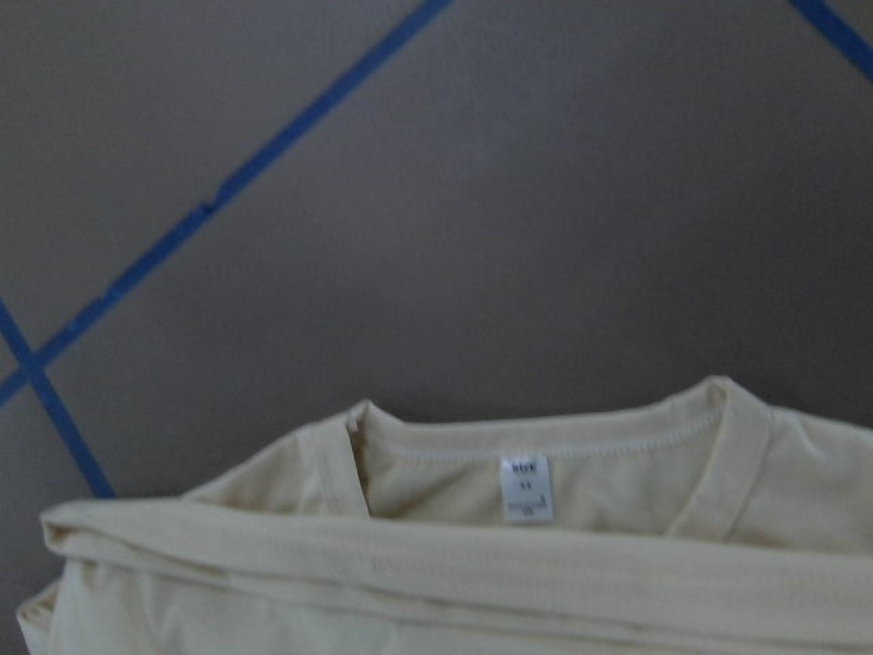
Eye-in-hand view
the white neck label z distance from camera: 10.7 in.
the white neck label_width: 0.8 in.
